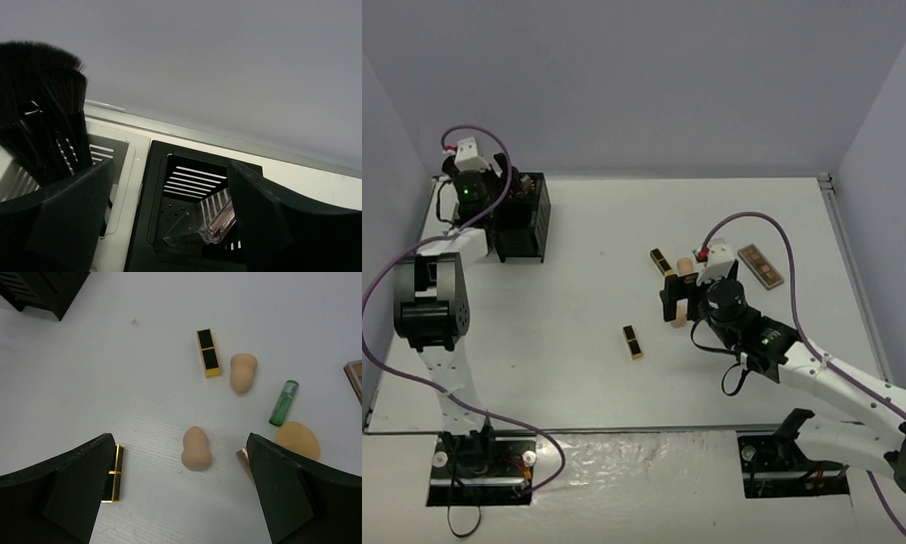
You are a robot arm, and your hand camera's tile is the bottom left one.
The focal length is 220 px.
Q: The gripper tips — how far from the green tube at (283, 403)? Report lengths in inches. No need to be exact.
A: 8 in
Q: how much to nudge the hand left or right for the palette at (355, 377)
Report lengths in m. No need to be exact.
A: 0.24 m to the right
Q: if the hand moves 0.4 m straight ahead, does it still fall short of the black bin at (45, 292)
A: nope
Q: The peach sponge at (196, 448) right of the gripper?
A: yep
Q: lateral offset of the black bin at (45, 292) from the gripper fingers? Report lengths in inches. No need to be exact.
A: 9 in to the left
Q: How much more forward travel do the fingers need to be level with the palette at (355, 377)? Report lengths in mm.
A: 151 mm
